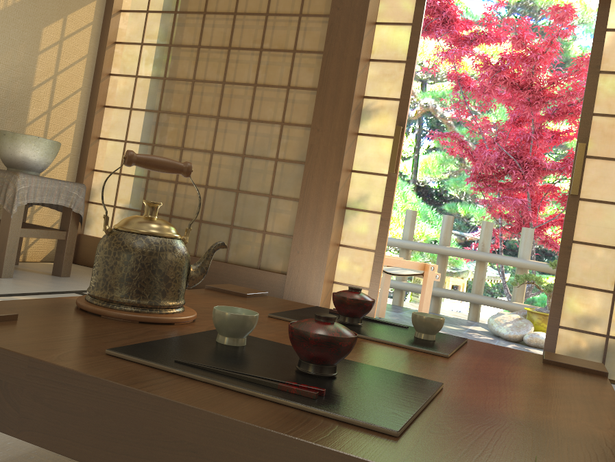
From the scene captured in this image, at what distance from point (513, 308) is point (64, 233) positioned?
4.21 meters

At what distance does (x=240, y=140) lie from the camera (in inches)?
167

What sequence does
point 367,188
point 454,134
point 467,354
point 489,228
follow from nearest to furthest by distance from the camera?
point 467,354
point 367,188
point 489,228
point 454,134

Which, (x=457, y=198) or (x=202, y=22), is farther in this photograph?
(x=457, y=198)

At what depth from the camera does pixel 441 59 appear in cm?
711

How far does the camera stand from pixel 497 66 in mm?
5972

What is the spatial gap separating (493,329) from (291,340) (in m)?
4.71

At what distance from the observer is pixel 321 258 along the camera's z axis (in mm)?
3872

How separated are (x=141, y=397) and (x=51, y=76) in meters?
4.16

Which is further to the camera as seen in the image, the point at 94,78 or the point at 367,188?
the point at 94,78

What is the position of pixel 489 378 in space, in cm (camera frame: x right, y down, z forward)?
(32, 26, 106)

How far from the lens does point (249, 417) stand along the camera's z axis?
0.65 metres

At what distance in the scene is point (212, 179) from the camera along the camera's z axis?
4.32 m

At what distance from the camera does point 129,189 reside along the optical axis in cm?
458

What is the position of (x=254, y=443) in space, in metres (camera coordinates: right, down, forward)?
(-0.05, 0.22, 0.62)

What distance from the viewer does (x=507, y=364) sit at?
123 centimetres

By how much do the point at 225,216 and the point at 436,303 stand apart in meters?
2.95

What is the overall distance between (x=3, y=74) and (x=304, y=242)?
222 centimetres

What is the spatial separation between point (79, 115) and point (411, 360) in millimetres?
4113

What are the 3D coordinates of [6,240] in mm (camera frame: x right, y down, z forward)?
(-1661, 52, 3377)

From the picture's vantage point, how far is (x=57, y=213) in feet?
14.9

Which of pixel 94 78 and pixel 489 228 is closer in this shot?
pixel 94 78

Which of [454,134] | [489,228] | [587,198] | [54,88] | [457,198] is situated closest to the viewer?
[587,198]
